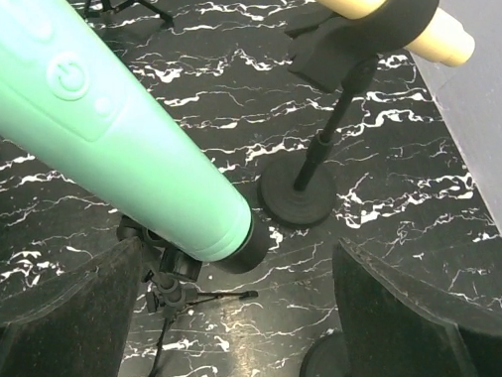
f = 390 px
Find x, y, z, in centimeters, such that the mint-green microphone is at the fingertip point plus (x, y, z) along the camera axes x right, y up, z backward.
(-4.3, 4.7, 7.5)
